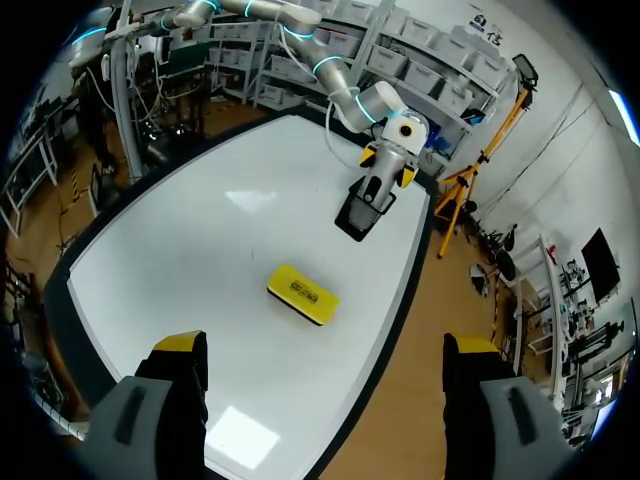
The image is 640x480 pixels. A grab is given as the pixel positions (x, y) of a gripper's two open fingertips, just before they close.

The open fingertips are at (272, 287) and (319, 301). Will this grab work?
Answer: No

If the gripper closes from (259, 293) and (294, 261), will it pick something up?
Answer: No

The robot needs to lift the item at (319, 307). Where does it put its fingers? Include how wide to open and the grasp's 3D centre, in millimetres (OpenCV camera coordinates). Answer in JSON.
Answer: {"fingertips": [[285, 318], [313, 278]], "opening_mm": 85, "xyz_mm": [-40, 84, 326]}

